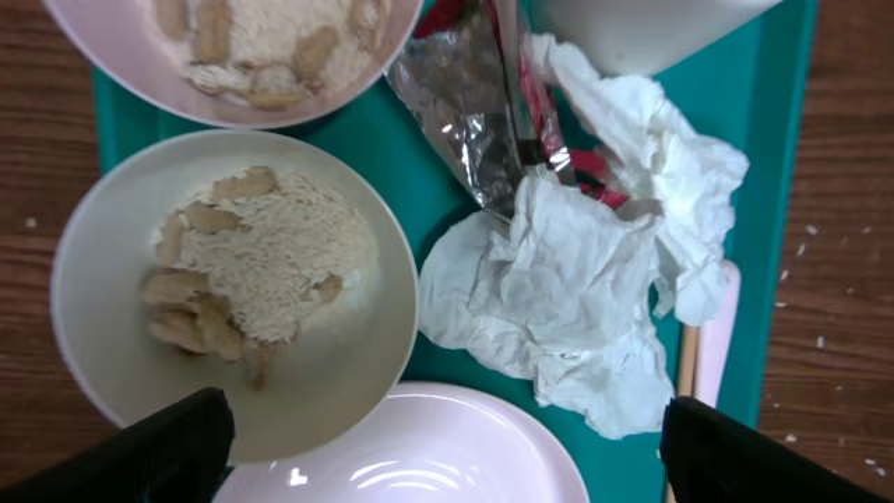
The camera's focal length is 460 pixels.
**how far ahead of the gripper tips is the teal tray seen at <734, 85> along its axis
Measure in centimetres. Leave out the unit.**
16.3

**How far left or right should I steer the arm to line up with the plate seen at <449, 446>, in centimetres? Leave out the unit. Positive means right.**
+0.1

**Where is the teal tray left-right relative to the gripper fingers, and how far, in centimetres? Leave out the unit. Positive means right.**
+14.0

**how far forward along the approach axis is the plate seen at <449, 446> relative to the finger tips
Measure in centimetres. Leave out the unit.**
8.9

**Where is the plate seen at <449, 446> vertically relative to where my hand is pointing, in the wrist camera image, in centimetres? Leave out the unit. Use signs: + is up.**
-11.3

